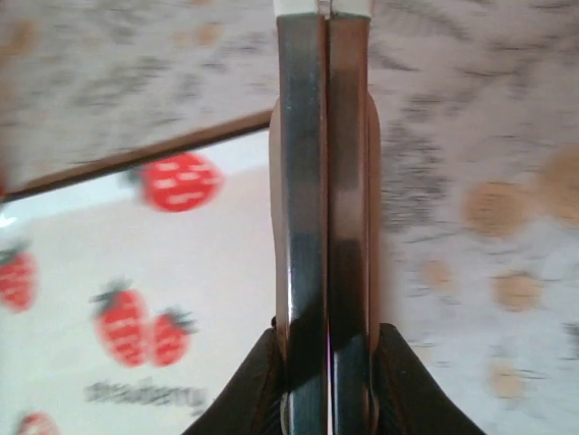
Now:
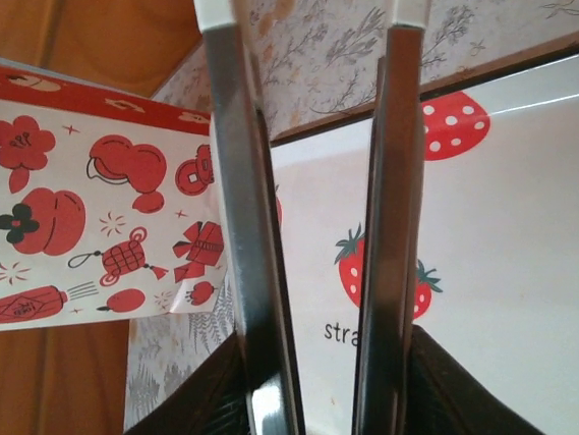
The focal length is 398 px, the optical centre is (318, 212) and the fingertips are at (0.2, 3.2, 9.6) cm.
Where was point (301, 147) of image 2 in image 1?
[58, 197]
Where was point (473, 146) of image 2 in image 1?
[211, 199]
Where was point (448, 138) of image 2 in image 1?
[188, 191]
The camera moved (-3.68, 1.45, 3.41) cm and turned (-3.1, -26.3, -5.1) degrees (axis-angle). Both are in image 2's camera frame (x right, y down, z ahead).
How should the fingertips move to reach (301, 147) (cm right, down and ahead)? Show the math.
Same point in image 1: (58, 197)
Lens distortion: too large to triangulate
Depth by eye ~ 35.0 cm
Right of the camera = (x - centre x) * depth / focal length = (301 - 318) * 35.0 / 398 = -1.5 cm
Down from the camera = (y - centre y) * depth / focal length = (147 - 212) * 35.0 / 398 = -5.7 cm
From the fingertips = (right, down, depth) - fingertips = (-1.5, -5.7, 35.0) - (0.2, 3.2, 9.6) = (-1.7, -8.9, 25.4) cm
Between the fingers? no
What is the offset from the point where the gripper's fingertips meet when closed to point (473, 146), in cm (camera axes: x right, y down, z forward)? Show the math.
Same point in image 1: (211, 199)
Lens distortion: small
Corrected for the turn = (211, 199) rotated by (3.1, 26.3, 5.1) degrees = (399, 176)
Disparity in x = 399 - 473 = -74 px
Pixels from centre = 399 - 318 = 81 px
Depth = (focal length * move right - pixels from centre * move ahead) / disparity = (398 * (-3.68) - 81 * 3.41) / (-74) = (-1464.64 - 276.21) / (-74) = -1740.85 / (-74) = 23.5 cm
Right of the camera = (x - centre x) * depth / focal length = (473 - 318) * 23.5 / 398 = 9.2 cm
Down from the camera = (y - centre y) * depth / focal length = (146 - 212) * 23.5 / 398 = -3.9 cm
From the fingertips = (right, down, depth) - fingertips = (9.2, -3.9, 23.5) - (0.2, 3.2, 9.6) = (9.0, -7.1, 13.9) cm
Between the fingers? no
